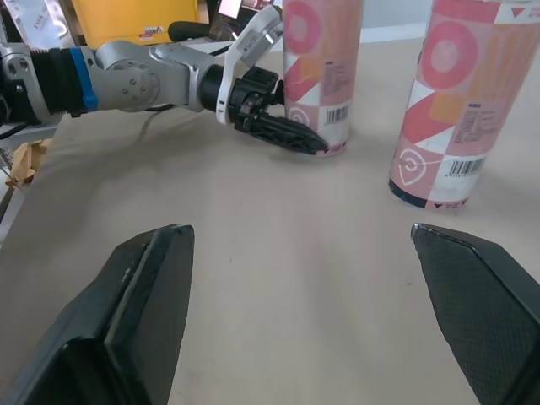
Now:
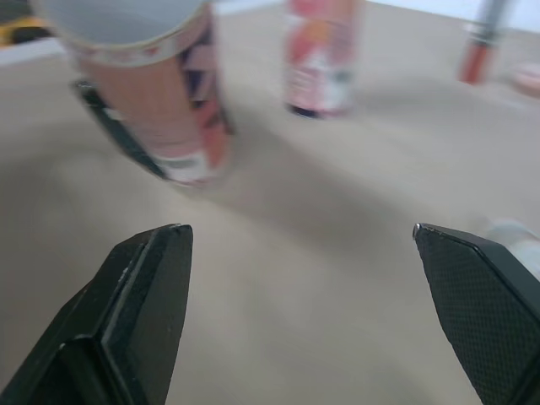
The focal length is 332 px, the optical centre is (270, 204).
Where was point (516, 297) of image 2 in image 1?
on the gripper
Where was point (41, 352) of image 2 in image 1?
on the gripper
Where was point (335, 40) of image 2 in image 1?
[468, 125]
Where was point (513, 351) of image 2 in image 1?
on the gripper
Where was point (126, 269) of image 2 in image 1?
on the gripper
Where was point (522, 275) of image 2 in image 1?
on the gripper
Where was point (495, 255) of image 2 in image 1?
on the gripper
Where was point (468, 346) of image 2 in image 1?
on the gripper
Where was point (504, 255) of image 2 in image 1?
on the gripper
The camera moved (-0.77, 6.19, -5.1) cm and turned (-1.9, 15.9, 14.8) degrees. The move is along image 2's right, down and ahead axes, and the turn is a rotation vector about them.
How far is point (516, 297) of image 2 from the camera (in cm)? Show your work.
Match in image 1: it moves with the camera, so can't triangulate
Depth ≈ 6.1 cm
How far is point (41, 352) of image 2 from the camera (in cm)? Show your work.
Match in image 1: it moves with the camera, so can't triangulate
Depth ≈ 5.5 cm
